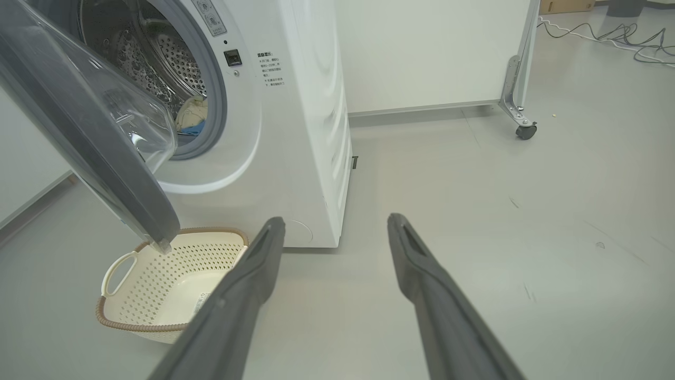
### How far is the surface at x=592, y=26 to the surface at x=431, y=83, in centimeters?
The segment joining the surface at x=592, y=26 and the surface at x=431, y=83 has a length of 166 centimetres.

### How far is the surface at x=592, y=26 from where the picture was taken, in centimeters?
In this image, the depth of the surface at x=592, y=26 is roughly 162 centimetres.

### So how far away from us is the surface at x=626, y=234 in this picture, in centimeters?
The camera depth at the surface at x=626, y=234 is 55 centimetres.

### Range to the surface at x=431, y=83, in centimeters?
The estimated depth of the surface at x=431, y=83 from the camera is 94 centimetres.

